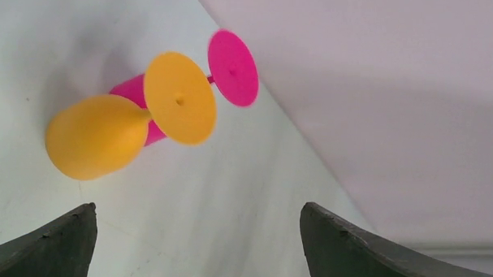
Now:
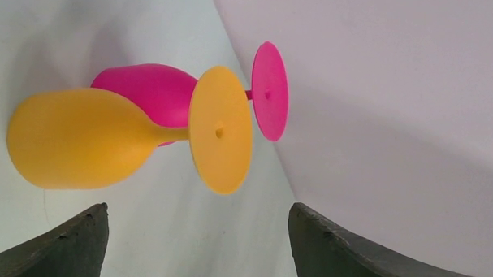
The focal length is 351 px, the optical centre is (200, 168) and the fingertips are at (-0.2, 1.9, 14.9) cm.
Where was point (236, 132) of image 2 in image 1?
[196, 99]
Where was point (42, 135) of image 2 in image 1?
[66, 135]
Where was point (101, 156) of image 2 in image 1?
[105, 140]
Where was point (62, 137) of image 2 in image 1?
[78, 133]
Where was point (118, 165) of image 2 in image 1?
[123, 148]
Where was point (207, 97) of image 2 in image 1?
[160, 75]
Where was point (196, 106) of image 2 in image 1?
[150, 83]
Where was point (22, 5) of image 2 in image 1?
[44, 48]
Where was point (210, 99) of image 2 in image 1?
[164, 76]
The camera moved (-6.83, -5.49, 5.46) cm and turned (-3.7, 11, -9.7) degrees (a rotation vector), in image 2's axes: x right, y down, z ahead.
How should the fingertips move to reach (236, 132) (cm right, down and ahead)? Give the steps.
Match in image 1: (196, 99)
Lens distortion: small
With the camera's turn undone = (196, 99) rotated by (3.7, -11, 9.7) degrees = (142, 68)
Parallax in x = 142 - 236 = -94 px
Pixels from centre = 142 - 200 = -58 px
Depth = (focal length * move right - pixels from centre * move ahead) / parallax = (351 * (-6.83) - (-58) * 5.46) / (-94) = (-2397.33 - (-316.68)) / (-94) = -2080.65 / (-94) = 22.1 cm
Right of the camera = (x - centre x) * depth / focal length = (236 - 200) * 22.1 / 351 = 2.3 cm
Down from the camera = (y - centre y) * depth / focal length = (132 - 168) * 22.1 / 351 = -2.3 cm
Offset = (right, down, depth) - fingertips = (2.3, -2.3, 22.1) - (-0.2, 1.9, 14.9) = (2.5, -4.2, 7.2) cm
Between the fingers? no
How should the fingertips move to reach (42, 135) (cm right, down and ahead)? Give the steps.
Match in image 1: (66, 135)
Lens distortion: small
With the camera's turn undone = (66, 135) rotated by (3.7, -11, 9.7) degrees = (-9, 77)
Parallax in y = 77 - 135 = -58 px
Pixels from centre = 77 - 168 = -91 px
Depth = (focal length * move down - pixels from centre * move ahead) / parallax = (351 * (-5.49) - (-91) * 5.46) / (-58) = (-1926.99 - (-496.86)) / (-58) = -1430.13 / (-58) = 24.7 cm
Right of the camera = (x - centre x) * depth / focal length = (42 - 200) * 24.7 / 351 = -11.1 cm
Down from the camera = (y - centre y) * depth / focal length = (135 - 168) * 24.7 / 351 = -2.3 cm
Offset = (right, down, depth) - fingertips = (-11.1, -2.3, 24.7) - (-0.2, 1.9, 14.9) = (-10.9, -4.2, 9.8) cm
Between the fingers? no
